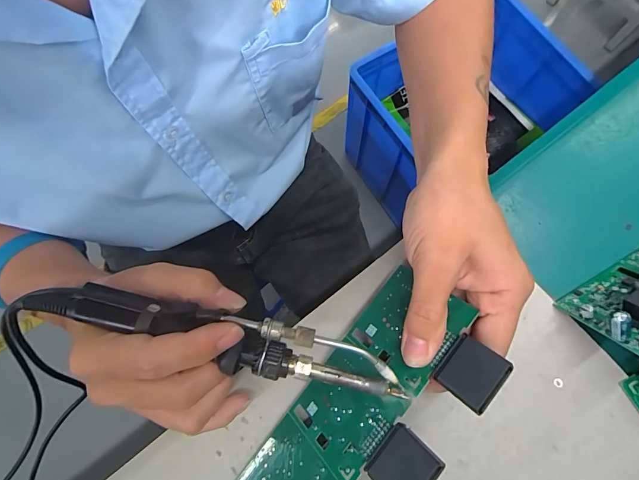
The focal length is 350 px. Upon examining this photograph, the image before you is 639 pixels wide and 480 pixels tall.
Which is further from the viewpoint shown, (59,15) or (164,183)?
(164,183)

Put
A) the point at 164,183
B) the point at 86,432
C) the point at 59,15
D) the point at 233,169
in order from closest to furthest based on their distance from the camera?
the point at 59,15, the point at 164,183, the point at 233,169, the point at 86,432

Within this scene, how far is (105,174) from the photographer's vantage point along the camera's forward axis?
0.945 feet

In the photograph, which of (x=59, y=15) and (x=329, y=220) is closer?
(x=59, y=15)

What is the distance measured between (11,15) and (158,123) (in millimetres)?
122

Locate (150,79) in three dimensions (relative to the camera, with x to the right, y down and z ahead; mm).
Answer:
(-118, -112, 246)

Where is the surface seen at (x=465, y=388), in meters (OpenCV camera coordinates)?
(0.077, 0.078, 0.186)

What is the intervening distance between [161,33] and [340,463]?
0.28m

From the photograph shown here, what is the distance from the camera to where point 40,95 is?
216 mm

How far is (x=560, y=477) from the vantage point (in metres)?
0.23

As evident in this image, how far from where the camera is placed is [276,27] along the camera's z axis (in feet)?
0.86

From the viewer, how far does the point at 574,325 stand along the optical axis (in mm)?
249

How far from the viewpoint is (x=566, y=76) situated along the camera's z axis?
2.562 ft

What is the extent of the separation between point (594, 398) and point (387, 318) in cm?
15.3

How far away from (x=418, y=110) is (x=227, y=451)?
0.28 metres

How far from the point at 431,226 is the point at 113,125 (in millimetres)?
237

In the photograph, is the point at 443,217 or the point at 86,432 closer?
the point at 443,217

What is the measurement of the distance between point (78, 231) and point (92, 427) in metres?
0.70

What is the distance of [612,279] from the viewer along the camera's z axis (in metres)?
0.25

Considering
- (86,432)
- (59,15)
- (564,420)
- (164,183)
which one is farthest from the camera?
(86,432)

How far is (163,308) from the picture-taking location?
201 mm

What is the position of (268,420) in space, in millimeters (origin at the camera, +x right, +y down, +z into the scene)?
(-35, 123, 242)

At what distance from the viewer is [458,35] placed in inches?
10.38
